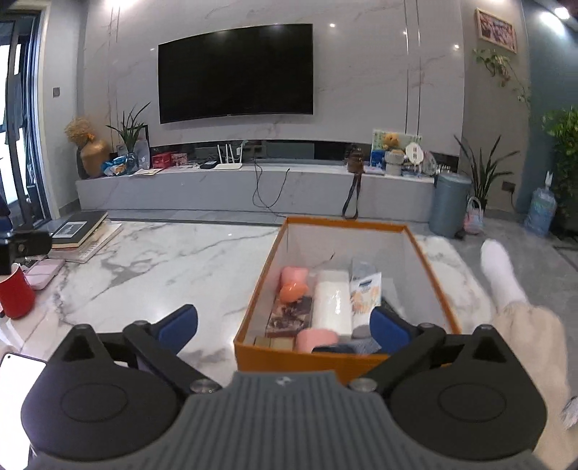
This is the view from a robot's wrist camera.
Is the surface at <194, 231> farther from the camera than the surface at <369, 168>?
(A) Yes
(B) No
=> (B)
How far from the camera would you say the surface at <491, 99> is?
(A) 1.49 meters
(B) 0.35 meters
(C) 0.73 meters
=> (A)
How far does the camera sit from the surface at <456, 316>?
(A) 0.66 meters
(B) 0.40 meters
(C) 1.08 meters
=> (B)
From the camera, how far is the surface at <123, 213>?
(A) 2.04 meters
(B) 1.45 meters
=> (A)
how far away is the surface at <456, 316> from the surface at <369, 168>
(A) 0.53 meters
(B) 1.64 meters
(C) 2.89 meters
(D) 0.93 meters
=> (B)
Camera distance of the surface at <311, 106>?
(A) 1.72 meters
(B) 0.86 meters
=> (A)
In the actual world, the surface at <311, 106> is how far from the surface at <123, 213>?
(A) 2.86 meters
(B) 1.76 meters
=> (B)
